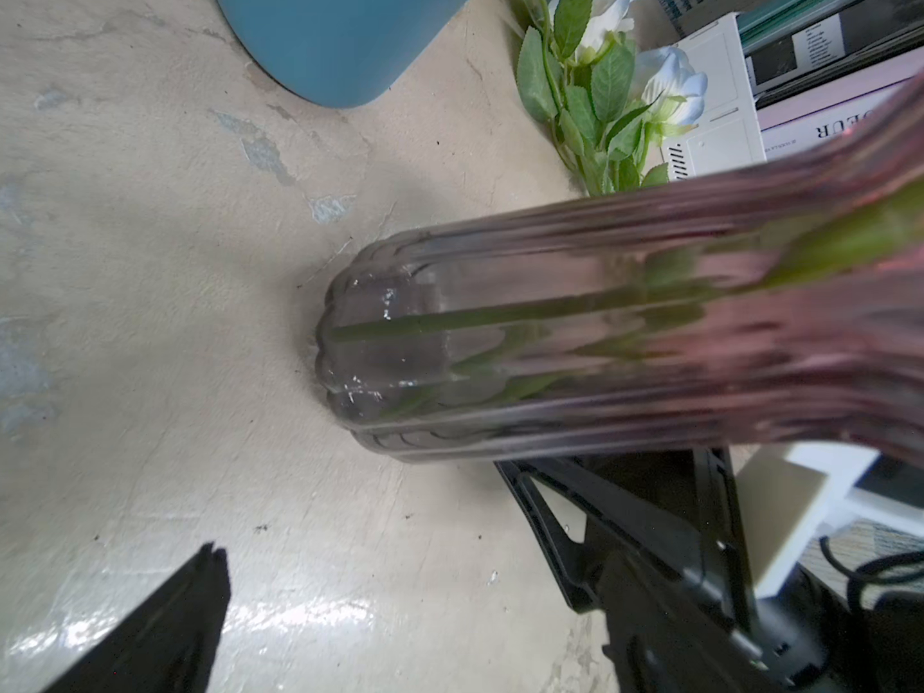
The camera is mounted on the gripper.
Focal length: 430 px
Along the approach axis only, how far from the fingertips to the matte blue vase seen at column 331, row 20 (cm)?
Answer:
13.4 cm
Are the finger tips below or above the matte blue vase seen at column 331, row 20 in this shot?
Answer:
below
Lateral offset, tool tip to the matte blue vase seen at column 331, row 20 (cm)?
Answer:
3.4 cm to the left
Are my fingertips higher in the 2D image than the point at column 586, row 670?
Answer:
yes
